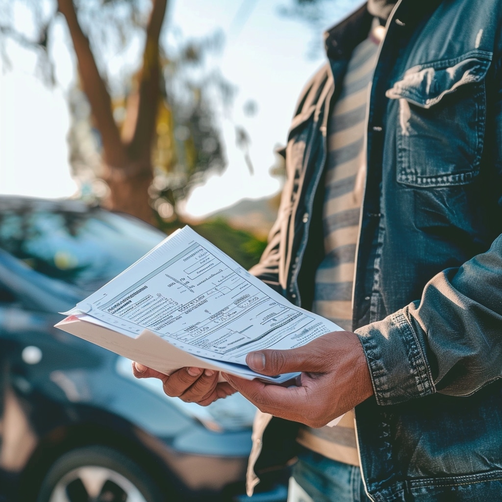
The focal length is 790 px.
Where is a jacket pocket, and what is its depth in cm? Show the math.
Location: (441, 120)
Opposite edges: (426, 187), (455, 58)
Size in the image = sqrt((455 - 426)^2 + (187 - 58)^2) = 132 px
True size: about 14.2 cm
Distance = focal length * true size / size in the image = 790 * 14.2 / 132 = 85.0 cm
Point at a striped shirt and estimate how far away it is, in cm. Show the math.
Location: (341, 227)
Opposite edges: (327, 456), (378, 22)
Size in the image = sqrt((378 - 327)^2 + (456 - 22)^2) = 437 px
True size: about 53.6 cm
Distance = focal length * true size / size in the image = 790 * 53.6 / 437 = 96.9 cm
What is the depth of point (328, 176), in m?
1.015
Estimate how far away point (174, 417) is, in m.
1.344
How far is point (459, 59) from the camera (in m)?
0.857
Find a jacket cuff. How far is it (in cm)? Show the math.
Location: (395, 360)
Opposite edges: (383, 319), (409, 399)
Size in the image = sqrt((409 - 383)^2 + (399 - 319)^2) = 84 px
True size: about 8.1 cm
Distance = focal length * true size / size in the image = 790 * 8.1 / 84 = 76.2 cm
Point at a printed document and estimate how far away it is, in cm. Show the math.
Location: (200, 305)
Opposite edges: (80, 302), (340, 329)
Size in the image = sqrt((340 - 80)^2 + (329 - 302)^2) = 261 px
True size: about 26.0 cm
Distance = focal length * true size / size in the image = 790 * 26.0 / 261 = 78.7 cm
